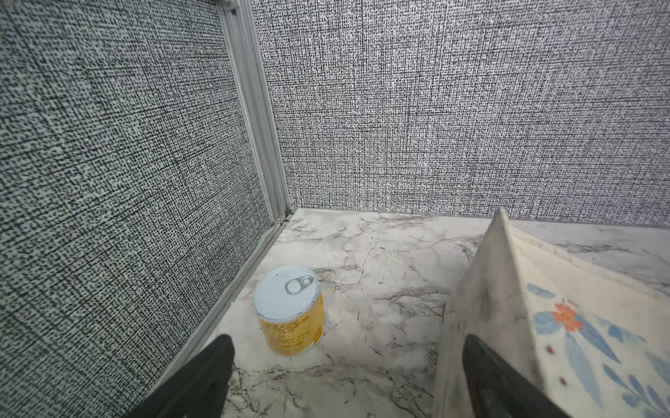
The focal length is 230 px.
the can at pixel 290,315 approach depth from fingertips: 102 mm.
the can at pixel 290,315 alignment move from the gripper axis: 51 mm left, 102 mm down.
